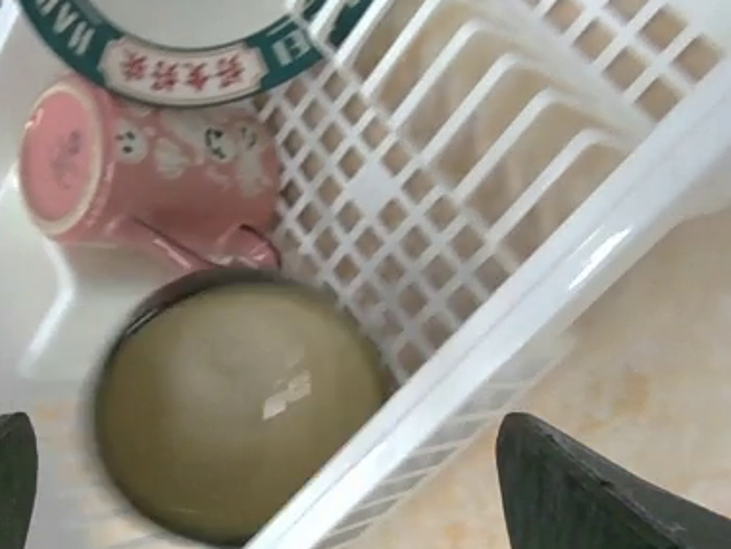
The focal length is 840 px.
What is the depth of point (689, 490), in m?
0.333
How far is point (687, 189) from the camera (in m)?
0.200
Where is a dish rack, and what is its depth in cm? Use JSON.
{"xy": [597, 52], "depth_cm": 35.3}
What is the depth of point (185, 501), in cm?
33.6
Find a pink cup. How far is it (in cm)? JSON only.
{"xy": [143, 178], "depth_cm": 39.9}
